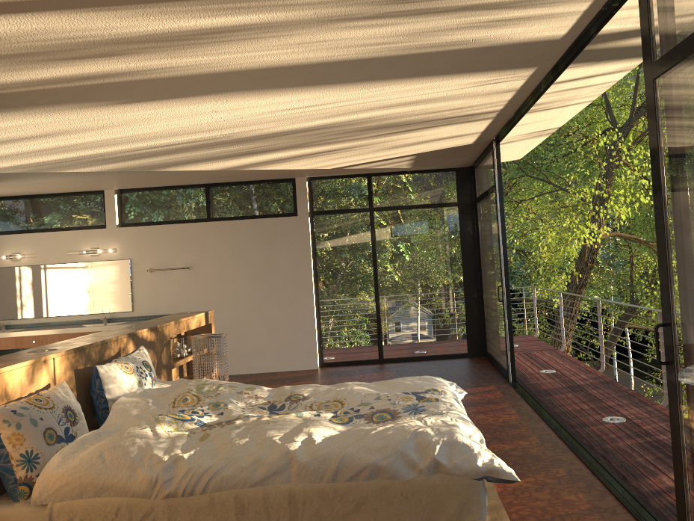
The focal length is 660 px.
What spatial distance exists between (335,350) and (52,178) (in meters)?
4.58

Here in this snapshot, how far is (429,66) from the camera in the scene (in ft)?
11.5

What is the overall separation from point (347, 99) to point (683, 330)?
2244 mm

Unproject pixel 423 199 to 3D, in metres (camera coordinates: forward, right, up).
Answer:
(8.59, 1.01, 0.80)

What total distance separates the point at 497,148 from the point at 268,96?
3832mm

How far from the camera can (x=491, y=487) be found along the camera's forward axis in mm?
2974

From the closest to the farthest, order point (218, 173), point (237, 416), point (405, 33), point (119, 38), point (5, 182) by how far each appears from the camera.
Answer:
point (119, 38)
point (405, 33)
point (237, 416)
point (5, 182)
point (218, 173)

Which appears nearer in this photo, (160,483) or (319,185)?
(160,483)

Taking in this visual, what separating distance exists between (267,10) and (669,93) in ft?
5.04

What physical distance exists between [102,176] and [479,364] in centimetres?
483

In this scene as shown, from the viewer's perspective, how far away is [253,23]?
2469 millimetres

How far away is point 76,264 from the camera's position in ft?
28.8

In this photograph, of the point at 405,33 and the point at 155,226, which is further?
the point at 155,226

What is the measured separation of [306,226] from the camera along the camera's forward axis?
859cm

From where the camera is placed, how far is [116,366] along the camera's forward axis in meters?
3.78

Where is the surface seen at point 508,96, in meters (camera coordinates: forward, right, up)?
(4.66, 1.16, 1.19)

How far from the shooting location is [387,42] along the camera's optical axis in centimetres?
298

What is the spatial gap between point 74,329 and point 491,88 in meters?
6.08

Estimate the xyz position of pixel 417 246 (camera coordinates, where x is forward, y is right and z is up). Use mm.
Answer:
(8597, 921, 186)

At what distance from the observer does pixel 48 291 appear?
8.81m

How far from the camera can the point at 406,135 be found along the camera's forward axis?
5.39 metres

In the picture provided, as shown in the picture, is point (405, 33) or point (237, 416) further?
point (237, 416)

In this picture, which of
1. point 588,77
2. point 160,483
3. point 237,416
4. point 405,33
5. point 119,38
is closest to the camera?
point 119,38
